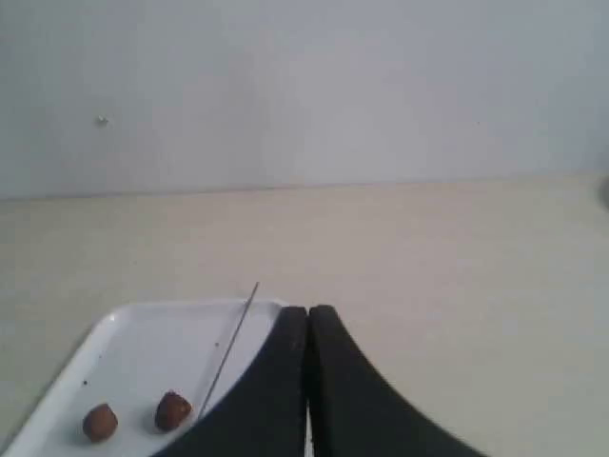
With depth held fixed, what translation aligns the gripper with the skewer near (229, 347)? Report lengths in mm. 63 left; 182 down
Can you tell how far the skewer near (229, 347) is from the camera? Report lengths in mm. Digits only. 409
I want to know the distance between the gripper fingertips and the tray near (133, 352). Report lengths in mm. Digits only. 347
